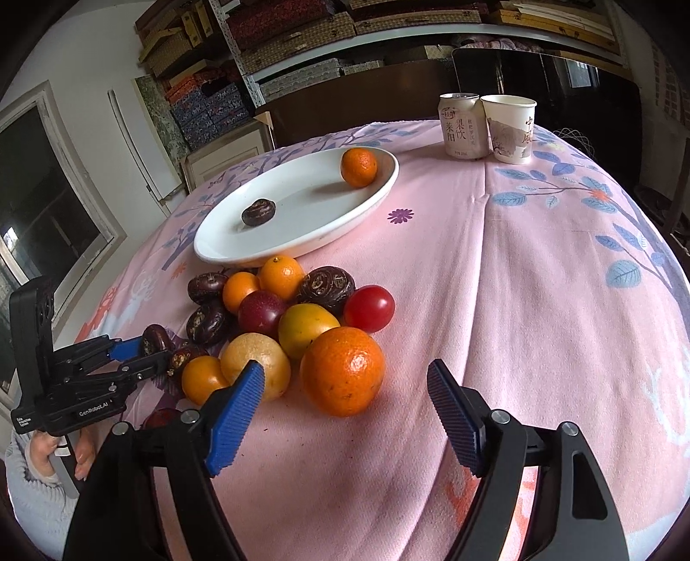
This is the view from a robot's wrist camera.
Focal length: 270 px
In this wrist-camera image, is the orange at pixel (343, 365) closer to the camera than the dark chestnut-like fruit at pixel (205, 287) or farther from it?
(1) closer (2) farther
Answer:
(1) closer
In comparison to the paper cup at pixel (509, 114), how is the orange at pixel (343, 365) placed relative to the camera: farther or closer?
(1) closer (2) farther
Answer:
(1) closer
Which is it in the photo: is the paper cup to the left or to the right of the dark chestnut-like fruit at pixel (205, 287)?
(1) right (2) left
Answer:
(1) right
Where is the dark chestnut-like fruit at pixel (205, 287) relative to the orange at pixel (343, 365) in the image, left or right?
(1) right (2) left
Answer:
(2) left
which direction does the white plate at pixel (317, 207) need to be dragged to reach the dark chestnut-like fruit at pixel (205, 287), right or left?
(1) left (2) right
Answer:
(1) left
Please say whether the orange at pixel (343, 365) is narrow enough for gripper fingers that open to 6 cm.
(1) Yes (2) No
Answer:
(1) Yes
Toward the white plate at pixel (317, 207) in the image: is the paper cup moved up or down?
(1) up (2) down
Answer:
(2) down
